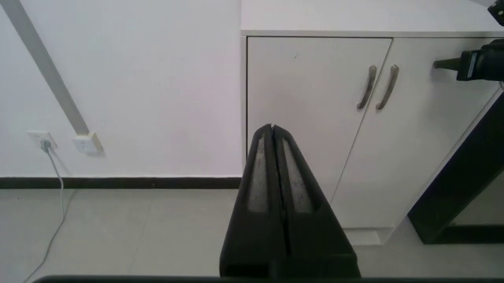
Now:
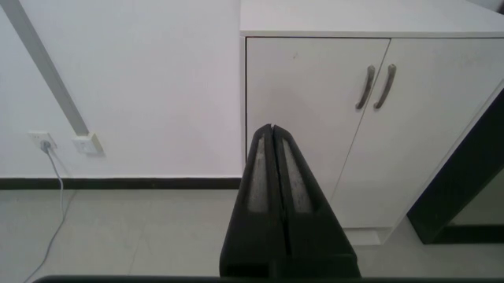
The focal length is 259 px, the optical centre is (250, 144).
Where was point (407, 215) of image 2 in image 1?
[408, 215]
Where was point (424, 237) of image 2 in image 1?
[424, 237]
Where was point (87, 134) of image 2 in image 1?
[87, 133]
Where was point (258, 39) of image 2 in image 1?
[259, 39]
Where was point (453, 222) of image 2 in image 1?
[453, 222]
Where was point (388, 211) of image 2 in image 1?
[389, 212]
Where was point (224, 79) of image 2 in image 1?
[225, 79]
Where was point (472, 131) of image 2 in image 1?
[474, 132]
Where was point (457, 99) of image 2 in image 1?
[459, 100]
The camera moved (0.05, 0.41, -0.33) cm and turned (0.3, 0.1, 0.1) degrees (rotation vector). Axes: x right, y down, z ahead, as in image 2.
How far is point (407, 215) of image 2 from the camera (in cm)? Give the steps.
In image 1: (408, 215)
Lens distortion: small
Corrected for the turn = (408, 215) rotated by (-0.3, -0.1, -0.1) degrees = (408, 216)
Parallax in x = 408 - 407 = 1 px, too small to triangulate
Depth ~ 118.7 cm
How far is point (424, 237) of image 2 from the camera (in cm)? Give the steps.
In image 1: (424, 237)
Lens distortion: small
Corrected for the turn = (424, 237) rotated by (-0.3, -0.1, -0.1) degrees = (424, 238)
Parallax in y = 238 - 237 = 1 px, too small to triangulate
Depth ~ 108.4 cm
